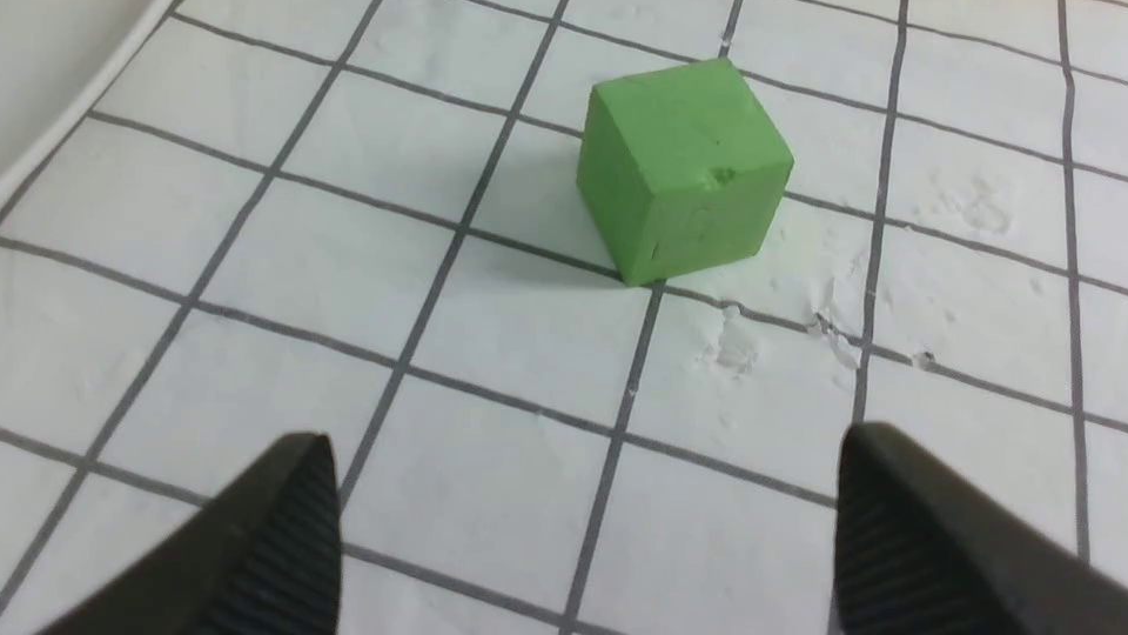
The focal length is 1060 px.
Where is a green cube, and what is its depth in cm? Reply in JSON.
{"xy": [684, 168], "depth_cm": 22.3}
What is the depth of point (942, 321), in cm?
24.9
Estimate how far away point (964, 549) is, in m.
0.088
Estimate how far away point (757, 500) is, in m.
0.215
